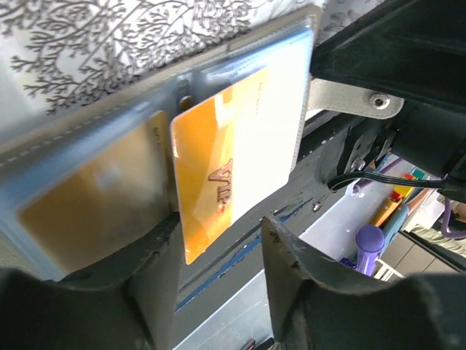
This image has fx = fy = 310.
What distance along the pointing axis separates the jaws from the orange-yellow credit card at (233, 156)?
1.6 cm
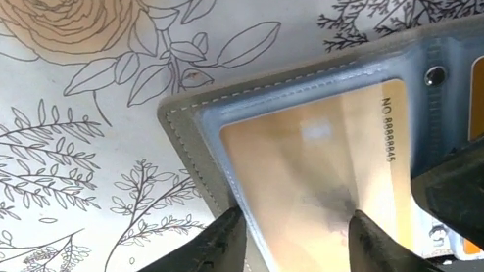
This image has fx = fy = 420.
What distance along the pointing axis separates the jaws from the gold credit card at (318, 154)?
0.7 cm
